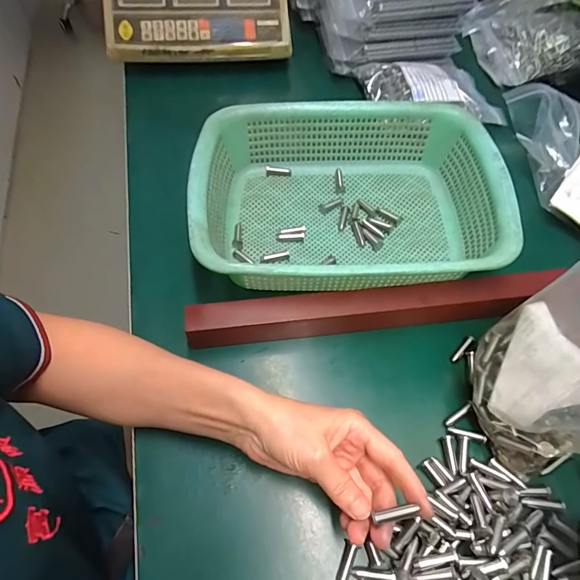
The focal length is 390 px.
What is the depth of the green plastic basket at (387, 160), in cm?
40.2
